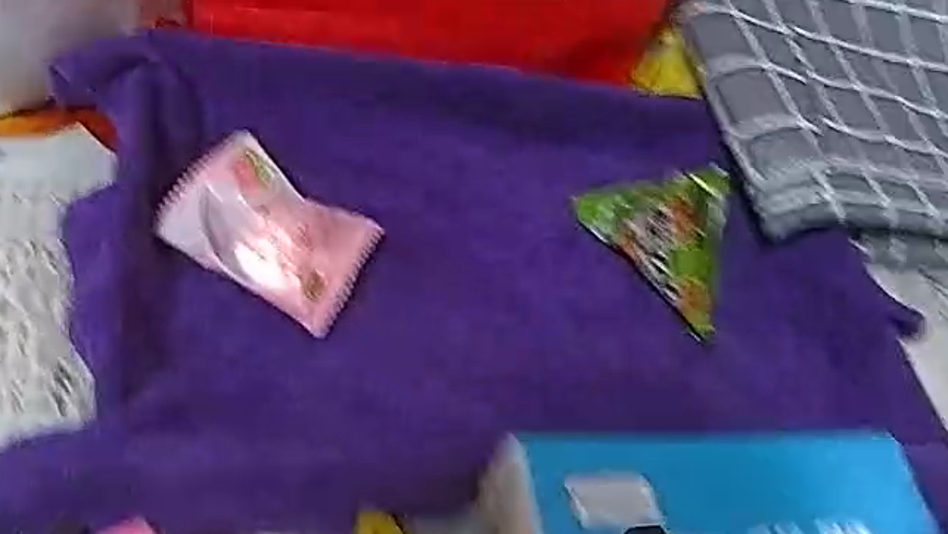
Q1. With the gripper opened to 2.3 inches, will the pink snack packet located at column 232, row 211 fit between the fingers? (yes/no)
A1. Yes

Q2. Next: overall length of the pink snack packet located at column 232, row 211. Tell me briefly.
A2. Somewhere around 3 inches.

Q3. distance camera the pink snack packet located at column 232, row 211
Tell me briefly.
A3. That's 13 inches.

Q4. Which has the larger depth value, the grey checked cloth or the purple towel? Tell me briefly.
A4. It would be the grey checked cloth.

